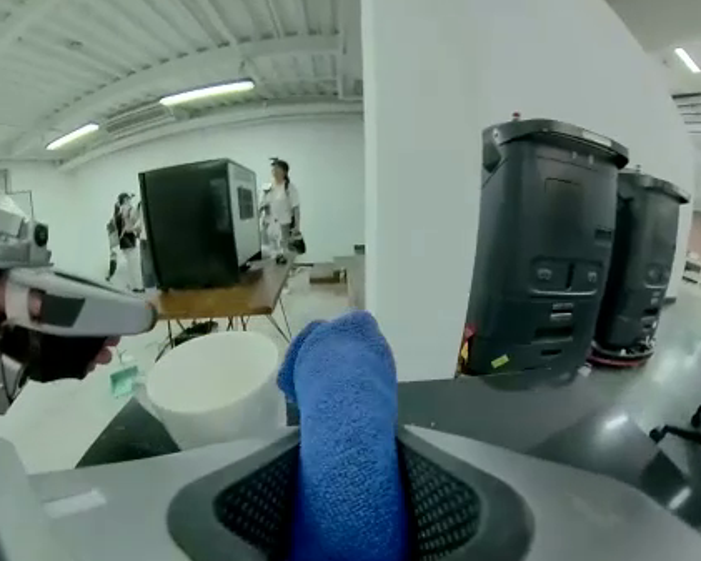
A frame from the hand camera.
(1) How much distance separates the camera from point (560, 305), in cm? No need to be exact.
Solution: Roughly 74 cm.
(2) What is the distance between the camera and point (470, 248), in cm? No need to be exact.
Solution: Its depth is about 55 cm.
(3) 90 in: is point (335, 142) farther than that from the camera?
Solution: Yep.
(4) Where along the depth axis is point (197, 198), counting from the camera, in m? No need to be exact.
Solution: 0.84 m from the camera.
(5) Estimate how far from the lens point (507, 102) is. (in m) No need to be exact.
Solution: 0.83 m or so.
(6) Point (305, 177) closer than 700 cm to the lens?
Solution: Yep.
